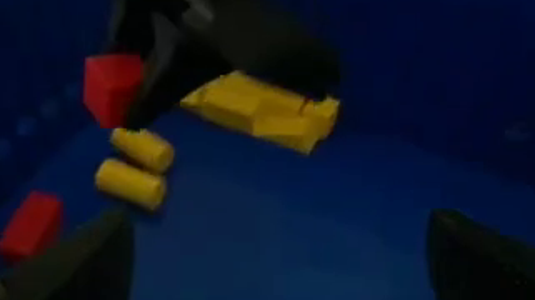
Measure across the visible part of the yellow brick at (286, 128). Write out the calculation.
Real size: about 6.5 cm
Opposite edges: (258, 119), (318, 140)
Size in pixels = sqrt((318 - 258)^2 + (140 - 119)^2) = 64 px
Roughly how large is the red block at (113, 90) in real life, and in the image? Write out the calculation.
Real size: about 4.1 cm
Opposite edges: (113, 55), (113, 127)
Size in pixels = 127 - 55 = 72 px
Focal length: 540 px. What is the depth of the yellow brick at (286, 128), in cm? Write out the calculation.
Depth = focal length * real size / size in pixels = 540 * 6.5 / 64 = 54.8 cm
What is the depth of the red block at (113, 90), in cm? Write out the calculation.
Depth = focal length * real size / size in pixels = 540 * 4.1 / 72 = 30.8 cm
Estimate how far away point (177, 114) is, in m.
0.611
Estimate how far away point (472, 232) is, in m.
0.093
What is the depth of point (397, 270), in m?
0.457
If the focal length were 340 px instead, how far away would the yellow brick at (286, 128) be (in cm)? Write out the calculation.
Depth = focal length * real size / size in pixels = 340 * 6.5 / 64 = 34.5 cm
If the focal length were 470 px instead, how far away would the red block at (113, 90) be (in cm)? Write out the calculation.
Depth = focal length * real size / size in pixels = 470 * 4.1 / 72 = 26.8 cm
